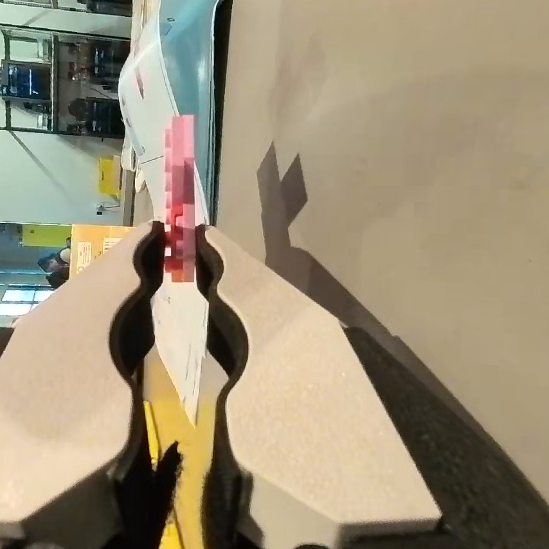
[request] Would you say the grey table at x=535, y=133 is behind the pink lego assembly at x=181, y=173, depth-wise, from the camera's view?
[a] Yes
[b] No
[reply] b
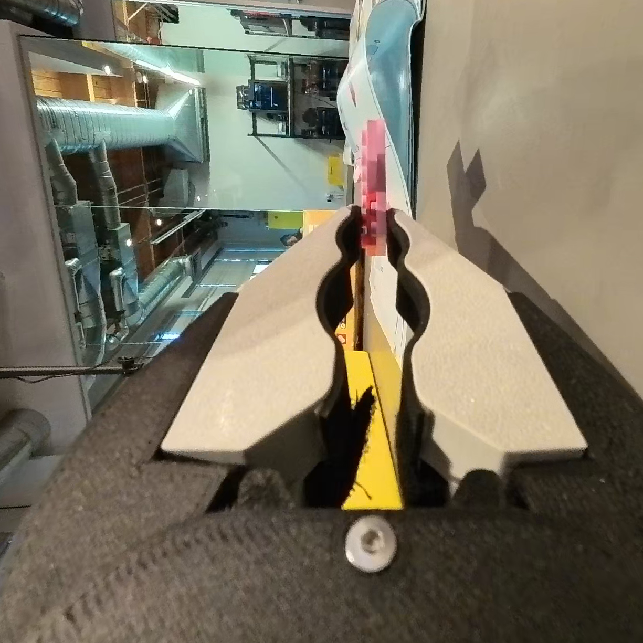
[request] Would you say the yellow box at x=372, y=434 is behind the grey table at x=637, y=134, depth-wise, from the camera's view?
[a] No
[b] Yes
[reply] b
